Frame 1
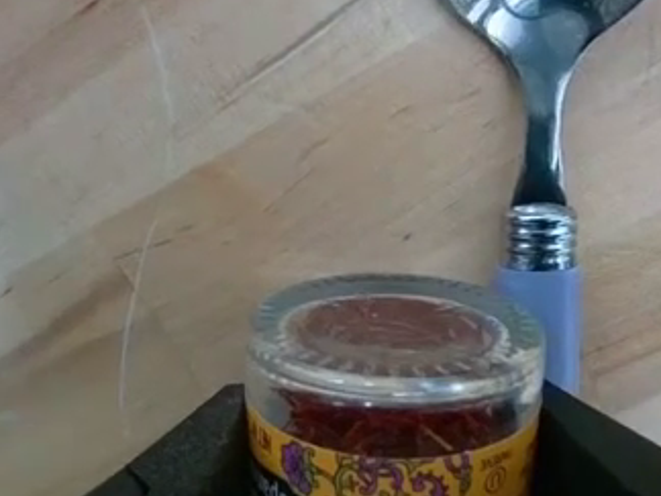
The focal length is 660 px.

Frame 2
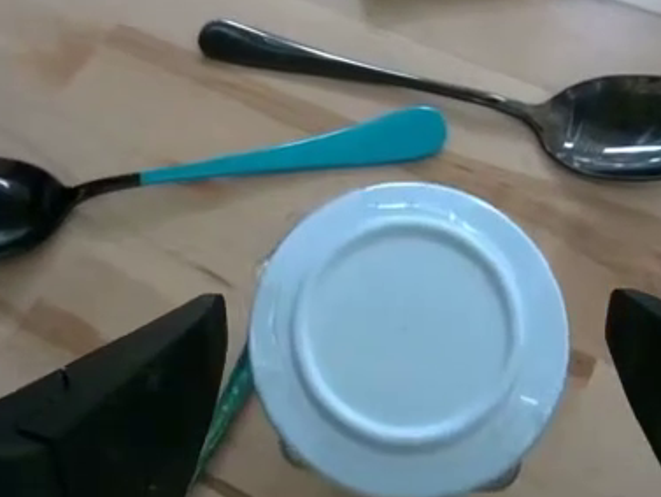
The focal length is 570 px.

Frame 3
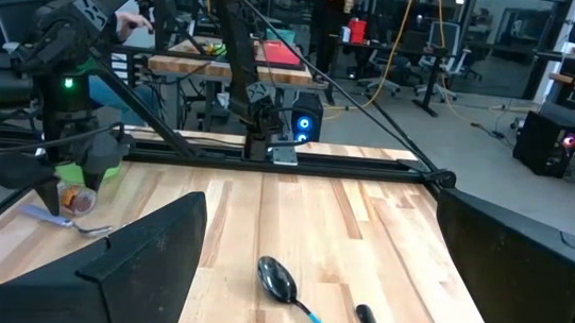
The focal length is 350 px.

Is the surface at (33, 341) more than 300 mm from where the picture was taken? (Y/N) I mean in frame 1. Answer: N
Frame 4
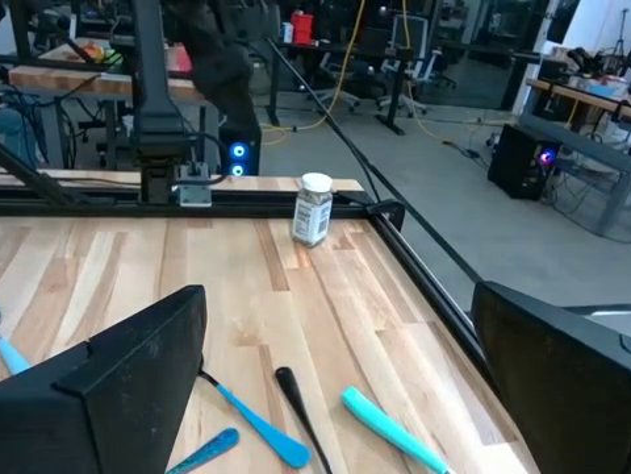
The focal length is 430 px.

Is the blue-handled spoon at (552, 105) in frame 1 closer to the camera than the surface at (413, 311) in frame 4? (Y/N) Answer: Y
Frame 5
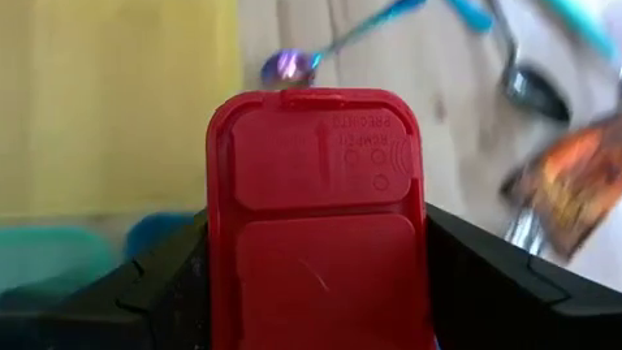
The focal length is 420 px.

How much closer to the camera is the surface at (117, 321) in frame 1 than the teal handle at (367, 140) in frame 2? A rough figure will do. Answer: 97 mm
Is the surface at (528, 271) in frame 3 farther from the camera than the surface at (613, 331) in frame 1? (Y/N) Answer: N
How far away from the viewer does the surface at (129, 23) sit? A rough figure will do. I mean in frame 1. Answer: 98 mm
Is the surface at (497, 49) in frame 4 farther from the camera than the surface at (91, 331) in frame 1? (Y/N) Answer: Y
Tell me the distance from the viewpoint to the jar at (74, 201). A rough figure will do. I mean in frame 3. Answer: 515 mm
